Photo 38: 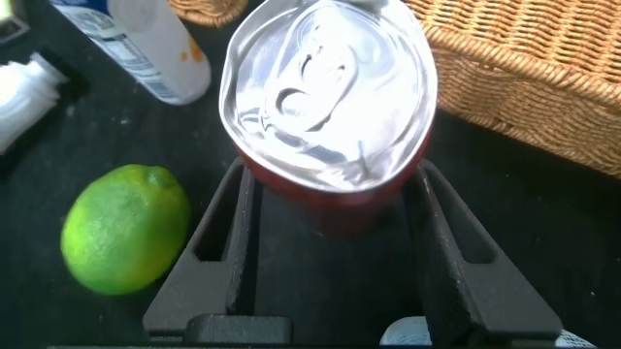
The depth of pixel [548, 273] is 0.176 m.
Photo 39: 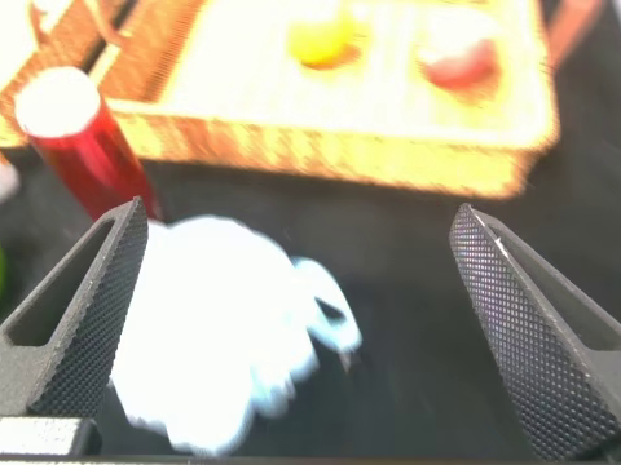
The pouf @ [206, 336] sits 0.219 m from the camera.
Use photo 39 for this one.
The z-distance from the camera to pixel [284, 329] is 0.243 m.
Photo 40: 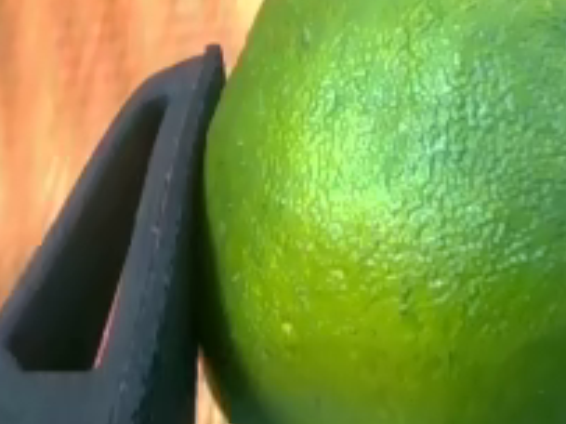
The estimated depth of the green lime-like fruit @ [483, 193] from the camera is 0.083 m.
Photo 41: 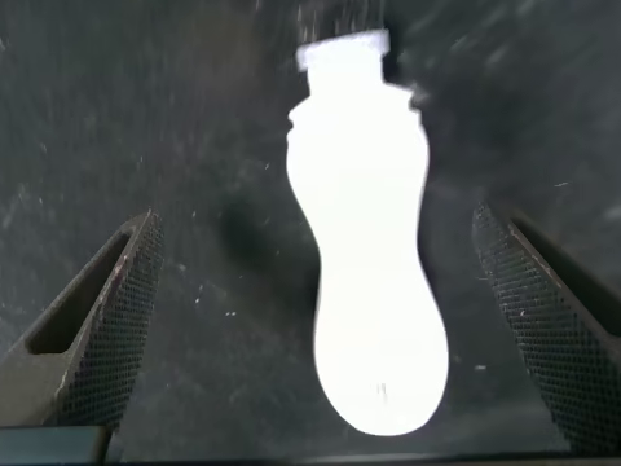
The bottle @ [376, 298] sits 0.135 m from the camera.
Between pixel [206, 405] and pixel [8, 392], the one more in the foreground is pixel [8, 392].
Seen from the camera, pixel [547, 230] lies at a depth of 0.166 m.
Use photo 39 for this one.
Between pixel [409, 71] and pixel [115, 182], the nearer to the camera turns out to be pixel [115, 182].
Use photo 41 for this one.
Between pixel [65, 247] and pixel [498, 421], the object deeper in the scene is pixel [498, 421].
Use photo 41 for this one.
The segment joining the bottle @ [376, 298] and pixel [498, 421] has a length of 0.113 m.
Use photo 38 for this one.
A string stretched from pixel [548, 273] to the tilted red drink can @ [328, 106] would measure 0.172 m.
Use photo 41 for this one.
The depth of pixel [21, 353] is 0.071 m.
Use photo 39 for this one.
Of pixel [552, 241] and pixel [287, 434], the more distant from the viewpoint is pixel [552, 241].
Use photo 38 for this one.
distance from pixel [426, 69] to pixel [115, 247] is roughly 0.167 m
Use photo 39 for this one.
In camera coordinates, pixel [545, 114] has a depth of 0.342 m.
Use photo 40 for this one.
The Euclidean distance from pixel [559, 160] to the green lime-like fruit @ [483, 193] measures 0.008 m.
